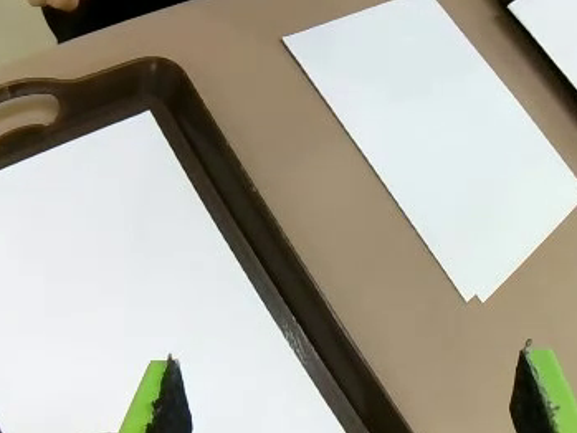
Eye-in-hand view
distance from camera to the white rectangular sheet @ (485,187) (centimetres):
57.2
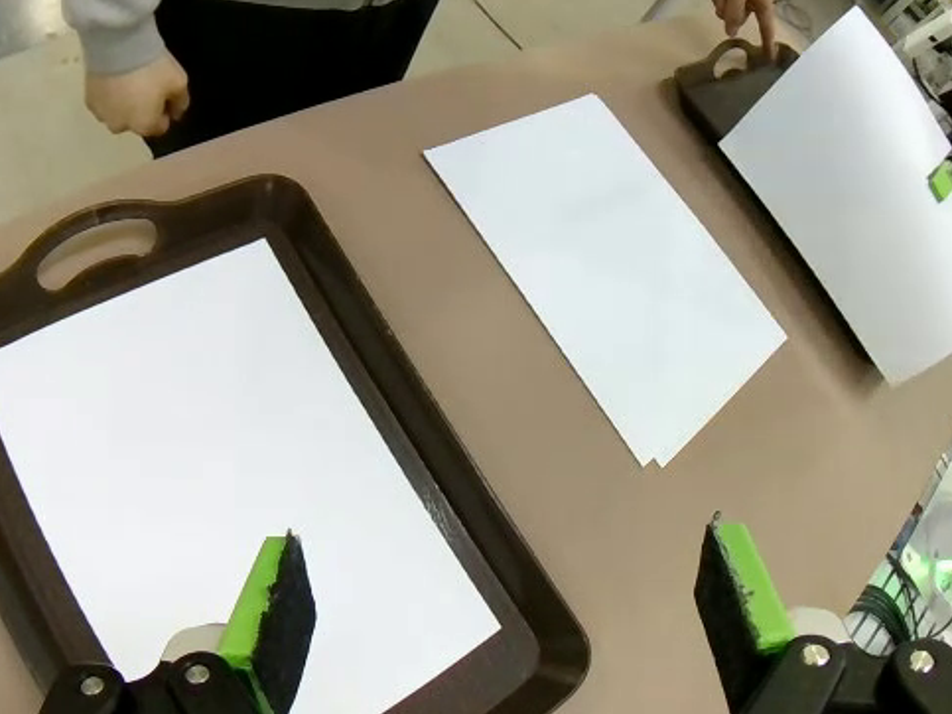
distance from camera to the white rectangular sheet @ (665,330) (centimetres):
57.2
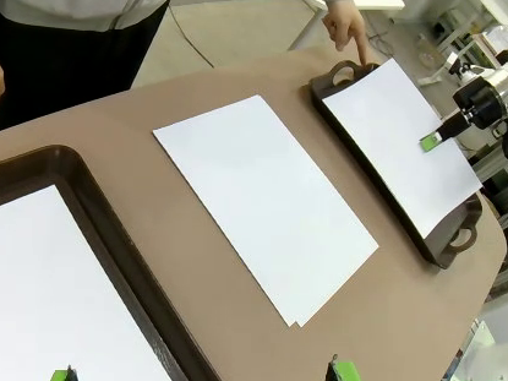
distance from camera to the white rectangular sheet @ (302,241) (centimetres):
57.2
